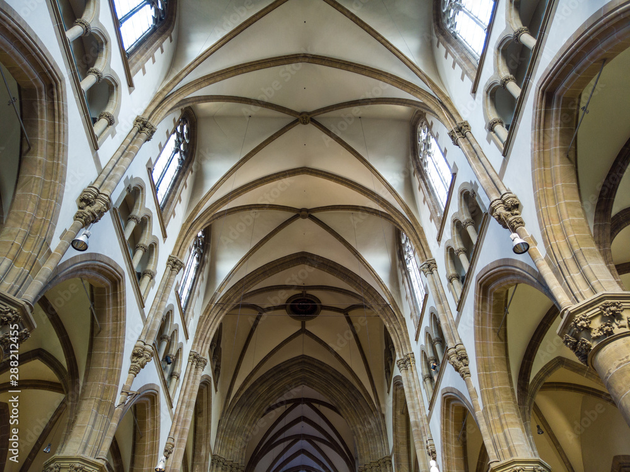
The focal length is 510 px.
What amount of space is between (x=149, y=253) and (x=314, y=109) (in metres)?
7.40

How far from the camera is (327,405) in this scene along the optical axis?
2922cm

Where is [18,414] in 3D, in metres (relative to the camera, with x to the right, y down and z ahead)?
(-8.94, 5.39, 15.51)

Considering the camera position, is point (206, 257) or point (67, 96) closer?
point (67, 96)

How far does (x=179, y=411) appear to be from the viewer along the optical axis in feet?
53.6

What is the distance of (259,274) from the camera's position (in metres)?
21.9

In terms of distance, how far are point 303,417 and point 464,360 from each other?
68.8 ft

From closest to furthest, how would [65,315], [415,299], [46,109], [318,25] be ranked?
[46,109]
[65,315]
[318,25]
[415,299]

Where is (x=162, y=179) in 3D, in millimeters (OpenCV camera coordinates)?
(-4511, -1684, 15180)

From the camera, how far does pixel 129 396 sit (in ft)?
37.4

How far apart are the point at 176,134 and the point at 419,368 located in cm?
1124

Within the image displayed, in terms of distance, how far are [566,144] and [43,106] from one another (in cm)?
893

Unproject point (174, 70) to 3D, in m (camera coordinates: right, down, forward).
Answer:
(-3.89, -4.57, 14.22)

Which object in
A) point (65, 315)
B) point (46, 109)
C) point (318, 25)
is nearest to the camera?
point (46, 109)

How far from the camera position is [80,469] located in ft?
31.0

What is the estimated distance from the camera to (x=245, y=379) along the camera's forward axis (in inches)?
989

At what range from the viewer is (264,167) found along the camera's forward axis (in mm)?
18625

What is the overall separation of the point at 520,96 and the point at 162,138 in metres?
9.57

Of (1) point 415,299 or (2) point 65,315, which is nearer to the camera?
(2) point 65,315

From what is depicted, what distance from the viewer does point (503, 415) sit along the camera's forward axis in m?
10.8

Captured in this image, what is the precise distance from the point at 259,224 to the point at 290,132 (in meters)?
4.54

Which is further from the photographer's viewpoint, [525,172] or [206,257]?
[206,257]

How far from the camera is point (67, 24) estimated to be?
10164 mm
